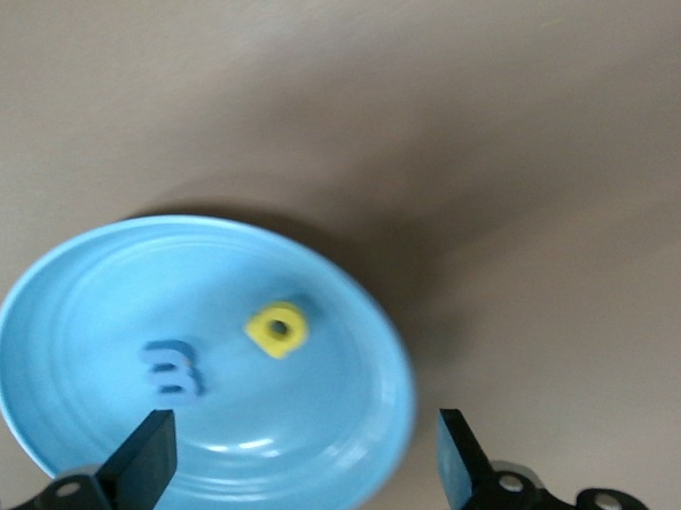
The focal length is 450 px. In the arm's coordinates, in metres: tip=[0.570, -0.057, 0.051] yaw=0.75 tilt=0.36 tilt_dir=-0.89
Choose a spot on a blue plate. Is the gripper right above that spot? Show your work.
Blue plate: at (70, 304)
Spot straight below the gripper: (317, 330)
Error right in the picture ≈ -0.116 m
Error up in the picture ≈ 0.016 m
Picture right, in the arm's axes = (cos(yaw), sin(yaw)) = (cos(0.75), sin(0.75)) = (0.732, 0.682)
Picture up, in the arm's axes = (-sin(yaw), cos(yaw)) = (-0.682, 0.732)
Move = error right × picture right + error up × picture up = -0.116 × (0.732, 0.682) + 0.016 × (-0.682, 0.732) = (-0.096, -0.067) m
Goal = tip + move = (0.570, -0.057) + (-0.096, -0.067) = (0.474, -0.124) m
Distance to move = √((-0.096)² + (-0.067)²) = 0.117 m
Lined up (within 0.02 m)? 0.117 ≥ 0.02, so no
